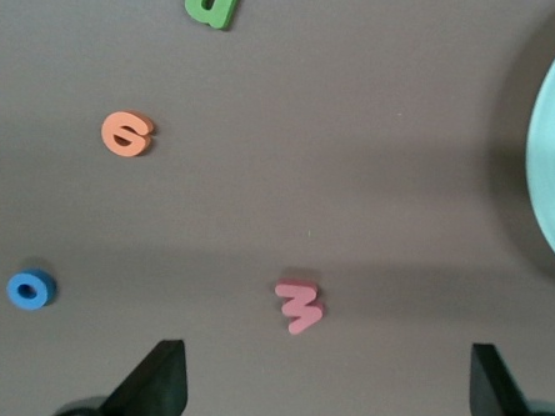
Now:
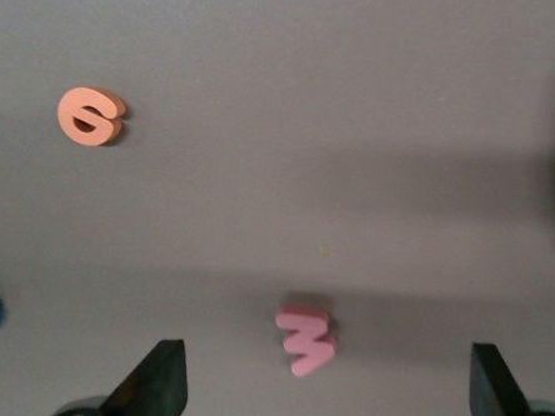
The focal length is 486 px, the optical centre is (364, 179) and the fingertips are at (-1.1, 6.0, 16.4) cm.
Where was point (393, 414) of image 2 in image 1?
[370, 362]
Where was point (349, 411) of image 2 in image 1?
[335, 362]
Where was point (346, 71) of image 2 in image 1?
[325, 94]
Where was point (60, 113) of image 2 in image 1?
[103, 131]
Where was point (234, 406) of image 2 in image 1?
[243, 361]
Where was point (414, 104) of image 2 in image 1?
[378, 118]
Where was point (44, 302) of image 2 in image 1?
[89, 281]
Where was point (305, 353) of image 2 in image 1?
[299, 315]
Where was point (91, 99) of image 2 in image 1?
[128, 120]
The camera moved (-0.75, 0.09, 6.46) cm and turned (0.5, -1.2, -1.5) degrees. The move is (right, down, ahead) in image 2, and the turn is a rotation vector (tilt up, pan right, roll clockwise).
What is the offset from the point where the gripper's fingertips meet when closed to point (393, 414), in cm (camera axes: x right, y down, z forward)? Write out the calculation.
In image 1: (370, 362)
Lens distortion: small
Without the rotation = (370, 362) rotated by (-0.5, 1.2, 1.5) degrees = (375, 367)
Parallax in y = 367 - 414 = -47 px
Pixels from centre = 367 - 179 = 188 px
Depth = (focal length × move down - pixels from centre × move ahead) / parallax = (486 × 0.09 - 188 × 6.46) / (-47) = (43.74 - 1214.48) / (-47) = -1170.74 / (-47) = 24.9 cm
Right of the camera ≈ 1.5 cm
Down from the camera ≈ 12.2 cm
Offset = (right, down, depth) - fingertips = (1.5, 12.2, 24.9) - (-1.1, 6.0, 16.4) = (2.6, 6.2, 8.5) cm
Between the fingers? no
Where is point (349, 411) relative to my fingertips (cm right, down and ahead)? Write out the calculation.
In image 1: (335, 362)
Lens distortion: small
Without the rotation = (335, 362) rotated by (-0.5, 1.2, 1.5) degrees = (340, 366)
Parallax in y = 366 - 411 = -45 px
Pixels from centre = 366 - 179 = 187 px
Depth = (focal length × move down - pixels from centre × move ahead) / parallax = (486 × 0.09 - 187 × 6.46) / (-45) = (43.74 - 1208.02) / (-45) = -1164.28 / (-45) = 25.9 cm
Right of the camera ≈ -0.8 cm
Down from the camera ≈ 12.6 cm
Offset = (right, down, depth) - fingertips = (-0.8, 12.6, 25.9) - (-1.1, 6.0, 16.4) = (0.3, 6.6, 9.5) cm
Between the fingers? no
